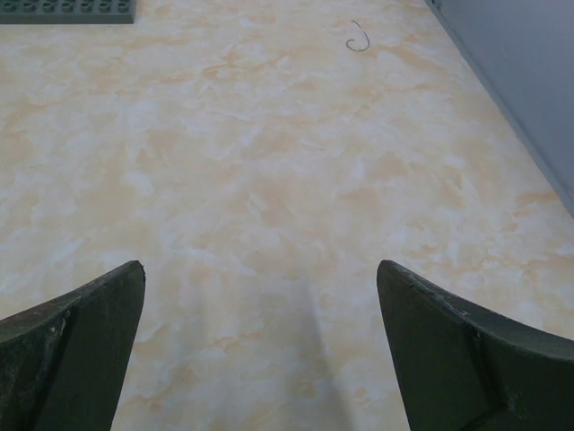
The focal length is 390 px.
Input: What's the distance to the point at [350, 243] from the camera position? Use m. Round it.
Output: Looks like 0.25 m.
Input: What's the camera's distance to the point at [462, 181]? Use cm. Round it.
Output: 29 cm.
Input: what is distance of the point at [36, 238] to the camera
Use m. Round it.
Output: 0.22 m.
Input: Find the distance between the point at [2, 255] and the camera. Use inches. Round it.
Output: It's about 8 in away.
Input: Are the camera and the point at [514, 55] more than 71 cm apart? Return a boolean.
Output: False
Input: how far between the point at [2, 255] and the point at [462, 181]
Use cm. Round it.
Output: Approximately 30 cm.
